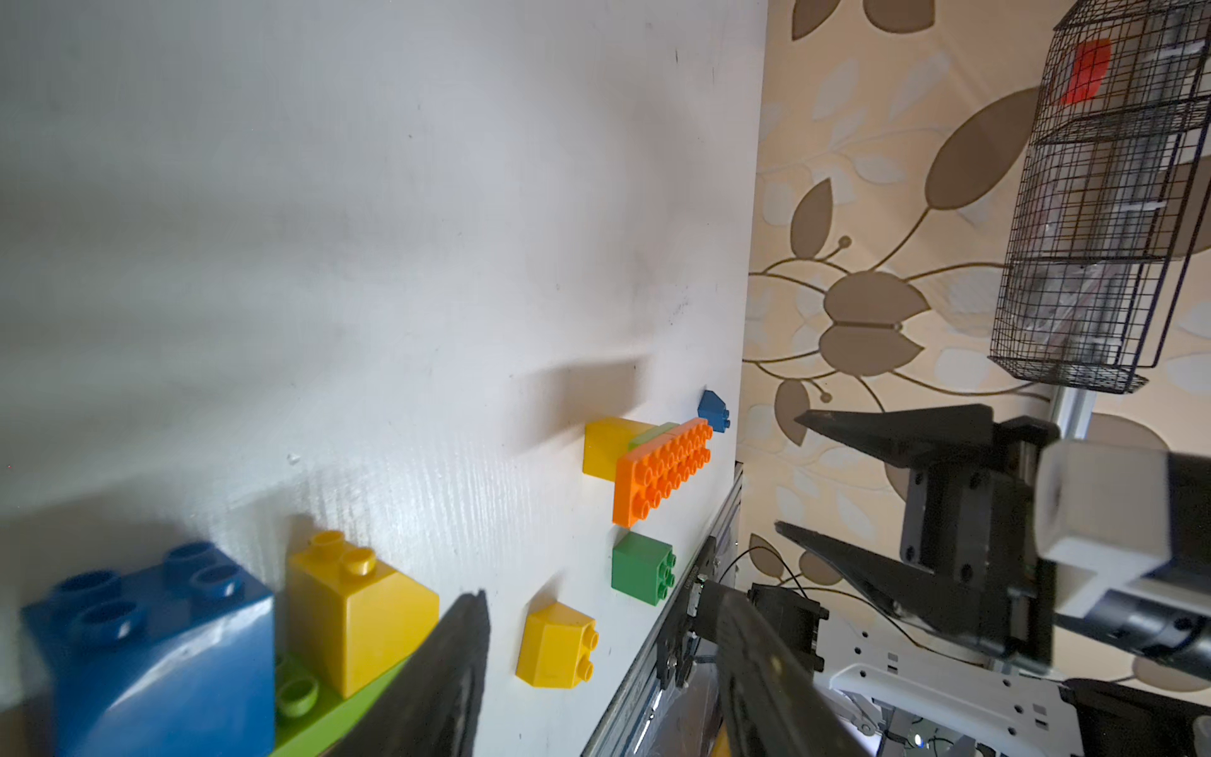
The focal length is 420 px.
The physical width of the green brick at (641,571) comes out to 5.0 centimeters.
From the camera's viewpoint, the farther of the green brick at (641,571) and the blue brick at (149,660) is the green brick.
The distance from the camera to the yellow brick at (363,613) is 11.4 centimeters.
